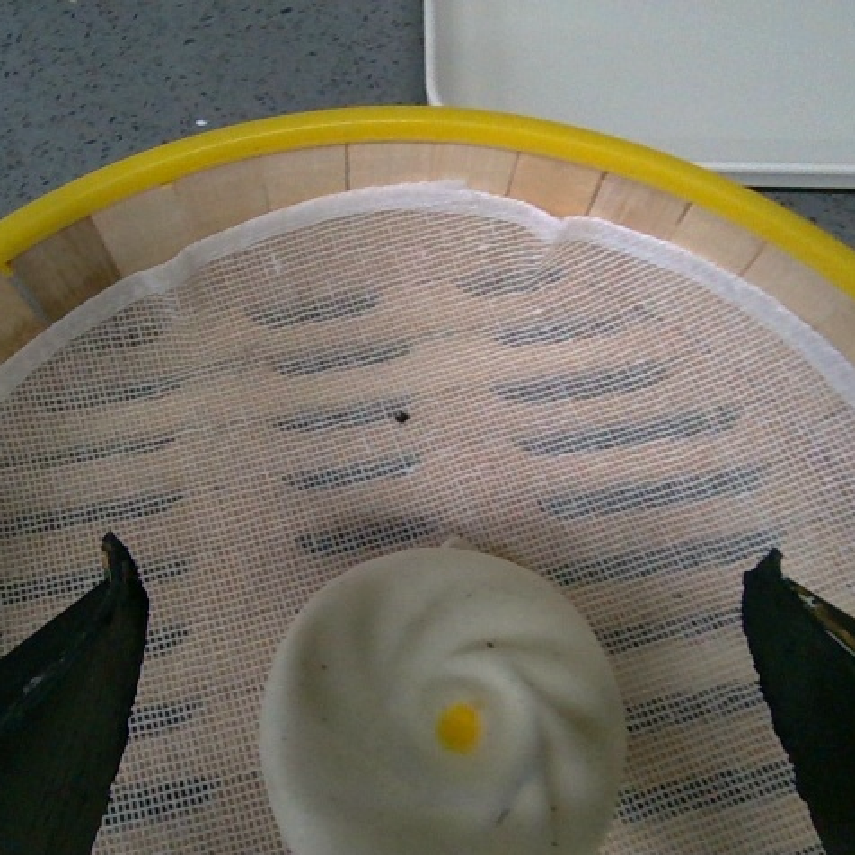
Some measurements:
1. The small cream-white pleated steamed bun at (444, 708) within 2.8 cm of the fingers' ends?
Yes
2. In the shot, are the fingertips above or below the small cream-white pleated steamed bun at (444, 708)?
Above
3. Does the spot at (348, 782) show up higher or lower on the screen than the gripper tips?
Lower
